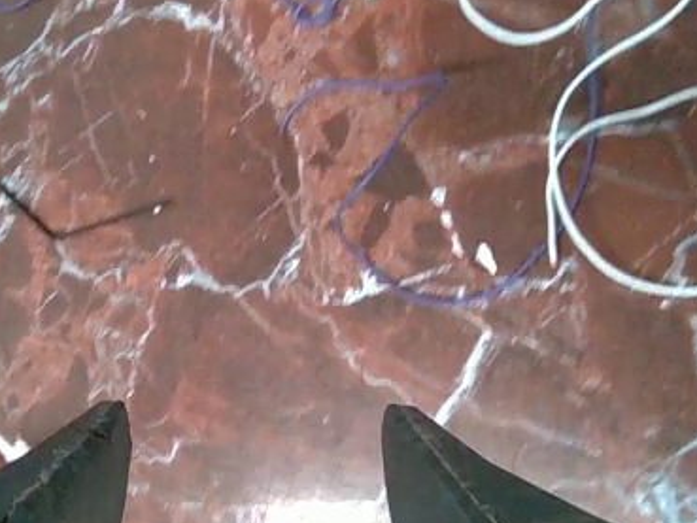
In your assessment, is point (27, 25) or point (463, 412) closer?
point (463, 412)

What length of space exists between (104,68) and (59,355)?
0.15m

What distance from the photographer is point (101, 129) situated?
0.37 meters

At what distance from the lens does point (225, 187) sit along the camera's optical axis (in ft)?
1.10

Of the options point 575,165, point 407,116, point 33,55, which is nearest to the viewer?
point 575,165

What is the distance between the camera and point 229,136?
0.34 m

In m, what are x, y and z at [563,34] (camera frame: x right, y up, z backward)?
(0.073, 0.078, -0.273)

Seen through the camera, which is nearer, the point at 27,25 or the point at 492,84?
the point at 492,84

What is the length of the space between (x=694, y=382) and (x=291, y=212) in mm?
164

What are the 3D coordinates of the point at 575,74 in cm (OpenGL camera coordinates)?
(7.7, 6.3, -27.1)

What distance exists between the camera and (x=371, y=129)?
305 millimetres

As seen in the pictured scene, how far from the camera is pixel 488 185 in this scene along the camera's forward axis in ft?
0.93

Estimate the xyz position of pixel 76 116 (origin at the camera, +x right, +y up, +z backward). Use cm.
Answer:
(-14.2, 7.6, -38.1)

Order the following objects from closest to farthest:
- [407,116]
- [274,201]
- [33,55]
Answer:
[407,116] < [274,201] < [33,55]

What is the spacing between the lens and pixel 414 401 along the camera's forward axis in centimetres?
29.0

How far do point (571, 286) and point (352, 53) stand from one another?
127 millimetres

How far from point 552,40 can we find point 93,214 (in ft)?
0.75

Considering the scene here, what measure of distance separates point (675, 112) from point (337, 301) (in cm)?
13.7

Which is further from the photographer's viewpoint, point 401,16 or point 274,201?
point 274,201

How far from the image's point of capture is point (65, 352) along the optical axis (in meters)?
0.38

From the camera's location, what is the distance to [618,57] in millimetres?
265

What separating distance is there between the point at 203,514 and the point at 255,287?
0.11 m

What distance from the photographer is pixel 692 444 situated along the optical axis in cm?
24.7
